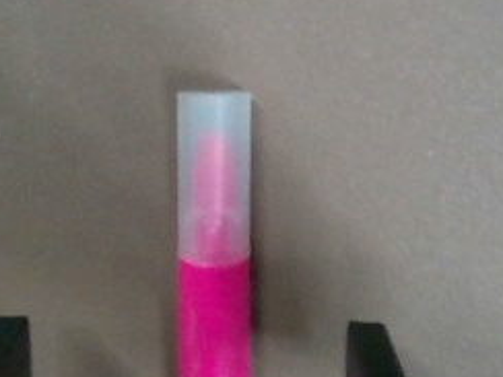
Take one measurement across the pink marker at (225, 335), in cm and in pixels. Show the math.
Actual span ≈ 1.5 cm
Edge pixels: (178, 335), (252, 335)
Span in the image = 252 - 178 = 74 px
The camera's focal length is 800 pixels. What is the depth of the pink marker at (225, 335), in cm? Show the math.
Distance = focal length · actual span / span in the image = 800 · 1.5 / 74 = 16.2 cm
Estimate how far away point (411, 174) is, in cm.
16.7
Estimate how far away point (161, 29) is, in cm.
16.9
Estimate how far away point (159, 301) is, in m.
0.172
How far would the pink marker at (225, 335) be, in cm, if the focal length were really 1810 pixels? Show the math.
Distance = focal length · actual span / span in the image = 1810 · 1.5 / 74 = 36.7 cm
